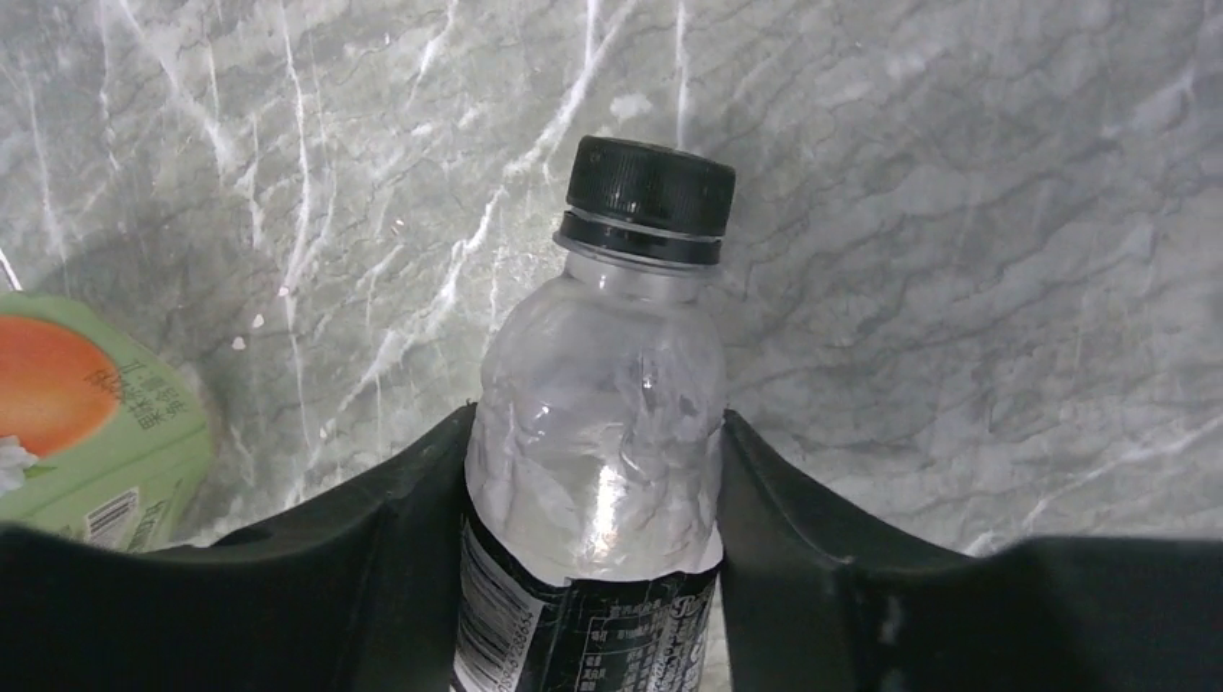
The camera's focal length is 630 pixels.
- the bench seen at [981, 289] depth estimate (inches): 5.4
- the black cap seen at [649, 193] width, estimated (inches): 0.8
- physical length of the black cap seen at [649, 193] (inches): 1.2
